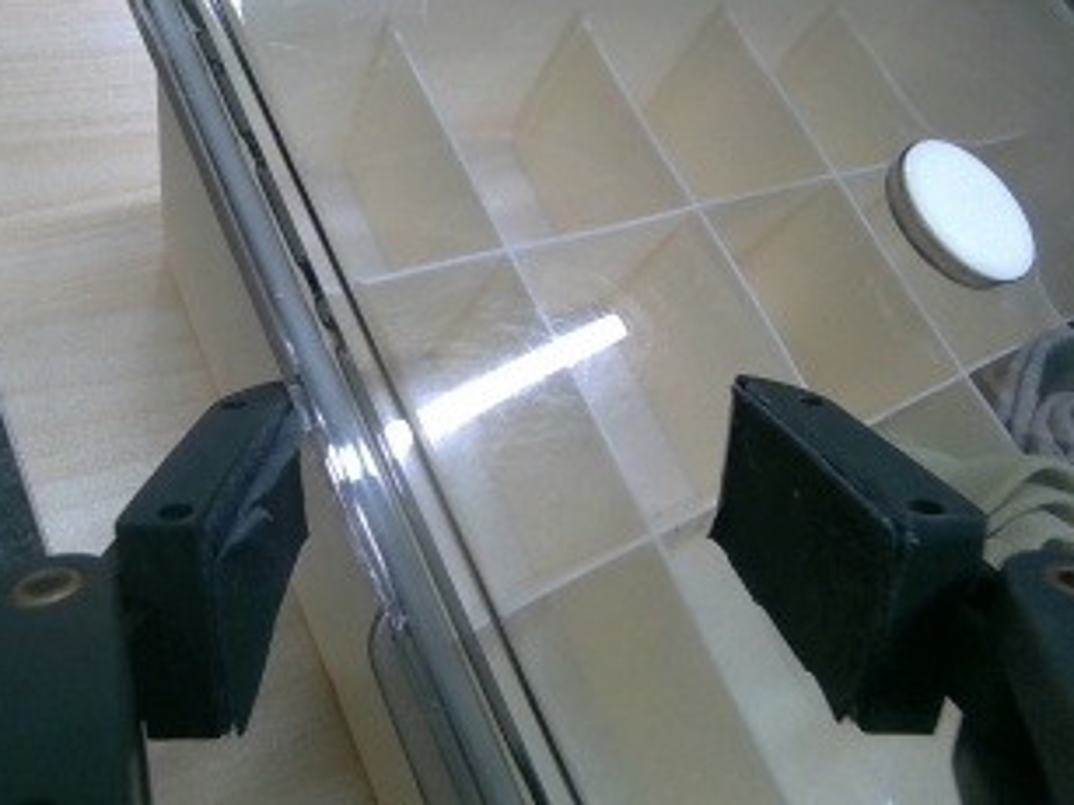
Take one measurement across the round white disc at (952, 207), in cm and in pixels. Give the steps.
Actual span ~ 3.4 cm
Edge pixels: (900, 155), (1019, 274)
Span in the image = sqrt((1019 - 900)**2 + (274 - 155)**2) = 168 px
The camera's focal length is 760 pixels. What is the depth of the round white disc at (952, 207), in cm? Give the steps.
Depth = focal length * actual span / span in the image = 760 * 3.4 / 168 = 15.4 cm
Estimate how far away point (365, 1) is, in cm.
15.9
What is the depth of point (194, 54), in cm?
11.0
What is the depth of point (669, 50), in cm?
23.2
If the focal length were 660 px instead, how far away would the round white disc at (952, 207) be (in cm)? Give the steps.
Depth = focal length * actual span / span in the image = 660 * 3.4 / 168 = 13.4 cm
